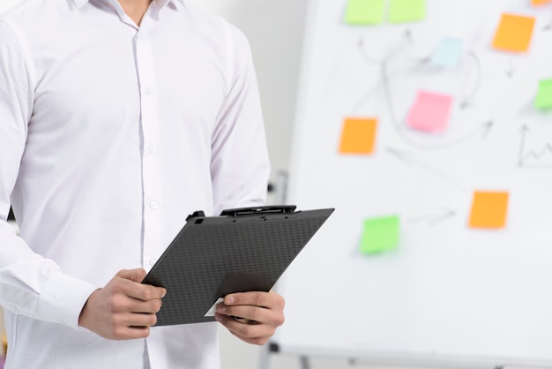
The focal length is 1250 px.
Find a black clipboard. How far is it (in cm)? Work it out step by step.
Location: (228, 257)
Edge pixels: (158, 313), (332, 209)
Apparent size = √((332 - 158)² + (313 - 209)²) = 203 px
True size ≈ 28.1 cm
Depth = focal length · true size / apparent size = 1250 · 28.1 / 203 = 173.0 cm
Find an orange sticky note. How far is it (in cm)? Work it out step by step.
Location: (514, 33)
Edge pixels: (496, 48), (533, 17)
Apparent size = √((533 - 496)² + (48 - 17)²) = 48 px
True size ≈ 10.3 cm
Depth = focal length · true size / apparent size = 1250 · 10.3 / 48 = 268.2 cm
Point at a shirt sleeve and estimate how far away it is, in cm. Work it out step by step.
Location: (239, 134)
Edge pixels: (239, 32), (239, 207)
Apparent size = 207 - 32 = 175 px
True size ≈ 28.7 cm
Depth = focal length · true size / apparent size = 1250 · 28.7 / 175 = 205.0 cm
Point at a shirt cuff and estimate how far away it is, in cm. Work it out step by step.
Location: (65, 299)
Edge pixels: (50, 320), (78, 279)
Apparent size = √((78 - 50)² + (320 - 279)²) = 50 px
True size ≈ 7.1 cm
Depth = focal length · true size / apparent size = 1250 · 7.1 / 50 = 177.5 cm
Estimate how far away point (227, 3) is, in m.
3.358
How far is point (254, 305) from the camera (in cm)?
181.9
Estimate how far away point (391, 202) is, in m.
2.650
